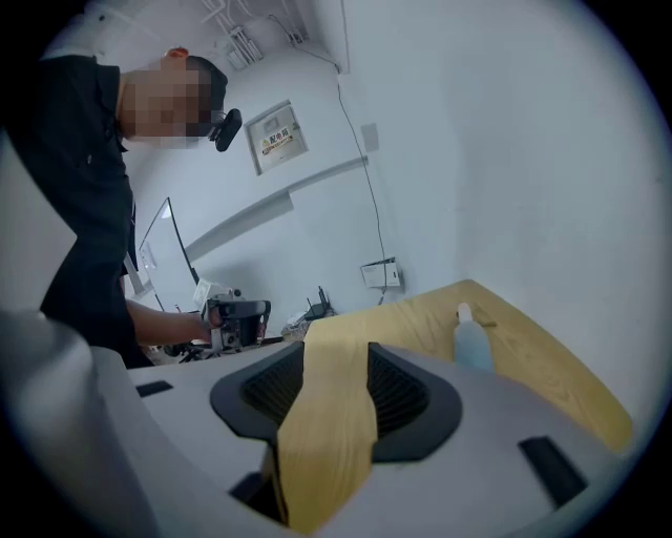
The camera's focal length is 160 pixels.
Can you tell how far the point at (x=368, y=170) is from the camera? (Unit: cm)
It's 107.0 cm away.
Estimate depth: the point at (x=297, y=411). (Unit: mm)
Estimated at 262 mm.
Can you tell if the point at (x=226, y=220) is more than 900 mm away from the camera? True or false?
True.
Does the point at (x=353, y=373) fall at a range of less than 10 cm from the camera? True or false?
False.
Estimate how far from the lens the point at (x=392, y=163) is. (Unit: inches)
It's 32.5 in away.
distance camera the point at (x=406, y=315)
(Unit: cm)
The camera is 44.0 cm from the point at (x=406, y=315).
